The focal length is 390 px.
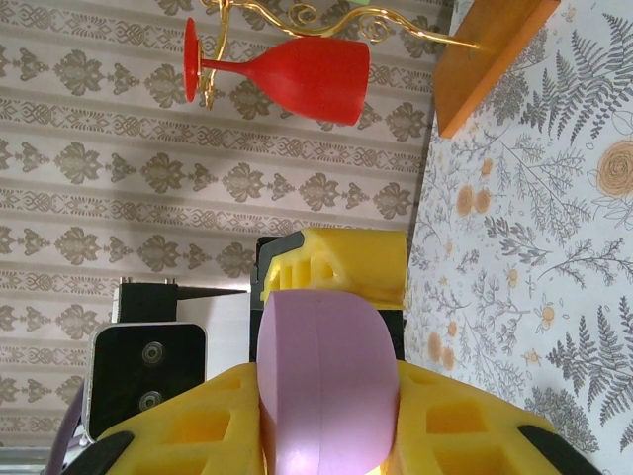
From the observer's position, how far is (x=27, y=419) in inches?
28.05

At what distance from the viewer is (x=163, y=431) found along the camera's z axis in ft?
0.23

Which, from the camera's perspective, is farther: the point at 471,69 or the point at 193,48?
the point at 471,69

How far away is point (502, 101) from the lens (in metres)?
0.43

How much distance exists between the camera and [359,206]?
70.8 cm

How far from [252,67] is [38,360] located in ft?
2.21

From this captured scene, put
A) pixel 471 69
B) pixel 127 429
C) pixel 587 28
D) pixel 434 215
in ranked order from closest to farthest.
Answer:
1. pixel 127 429
2. pixel 587 28
3. pixel 471 69
4. pixel 434 215

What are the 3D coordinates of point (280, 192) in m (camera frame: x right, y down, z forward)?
(-0.069, -0.079, 0.686)

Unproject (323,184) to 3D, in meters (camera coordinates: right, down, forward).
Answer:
(0.008, -0.094, 0.692)

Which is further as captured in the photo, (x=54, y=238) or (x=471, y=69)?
(x=54, y=238)

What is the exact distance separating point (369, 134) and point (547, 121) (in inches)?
14.13

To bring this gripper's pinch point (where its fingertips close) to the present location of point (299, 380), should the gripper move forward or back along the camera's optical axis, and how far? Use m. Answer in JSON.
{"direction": "back", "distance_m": 0.022}

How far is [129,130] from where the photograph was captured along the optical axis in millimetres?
633

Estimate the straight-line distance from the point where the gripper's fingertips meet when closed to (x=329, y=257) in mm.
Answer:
36

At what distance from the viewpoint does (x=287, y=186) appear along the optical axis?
685 millimetres

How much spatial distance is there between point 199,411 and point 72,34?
725 millimetres

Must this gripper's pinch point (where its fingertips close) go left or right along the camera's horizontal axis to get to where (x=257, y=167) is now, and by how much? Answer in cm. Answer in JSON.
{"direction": "left", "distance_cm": 10.8}

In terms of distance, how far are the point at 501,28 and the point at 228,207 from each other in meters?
0.48

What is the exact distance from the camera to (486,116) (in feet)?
1.50

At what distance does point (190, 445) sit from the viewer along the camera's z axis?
0.200 feet

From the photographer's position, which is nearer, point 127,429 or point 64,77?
point 127,429

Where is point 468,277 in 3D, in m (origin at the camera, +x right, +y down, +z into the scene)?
(0.179, 0.049, 0.464)

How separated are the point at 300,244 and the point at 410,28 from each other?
1.411 feet

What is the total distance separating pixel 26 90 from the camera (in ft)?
1.98

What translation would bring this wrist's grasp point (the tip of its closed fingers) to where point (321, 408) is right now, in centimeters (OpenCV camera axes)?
(-0.1, -0.4, -2.2)

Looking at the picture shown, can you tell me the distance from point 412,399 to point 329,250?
0.166 feet

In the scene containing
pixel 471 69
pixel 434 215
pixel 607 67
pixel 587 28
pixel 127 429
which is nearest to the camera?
pixel 127 429
